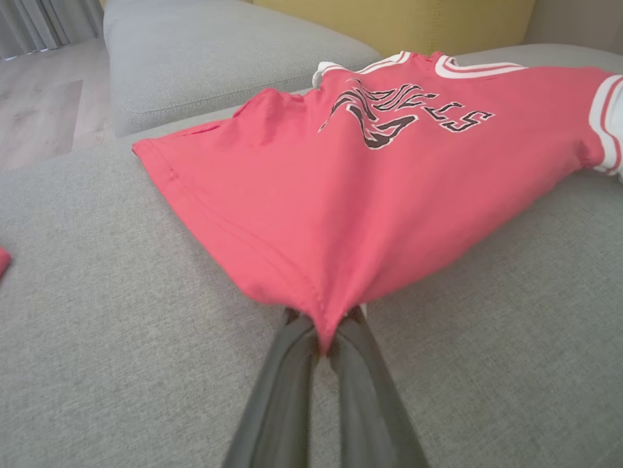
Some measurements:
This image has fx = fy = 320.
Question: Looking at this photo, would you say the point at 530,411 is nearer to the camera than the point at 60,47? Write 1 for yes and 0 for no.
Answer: 1

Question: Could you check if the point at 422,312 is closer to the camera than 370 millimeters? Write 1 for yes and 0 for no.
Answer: 1

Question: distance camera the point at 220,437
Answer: ~138 millimeters

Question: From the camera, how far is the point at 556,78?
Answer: ~287 millimeters

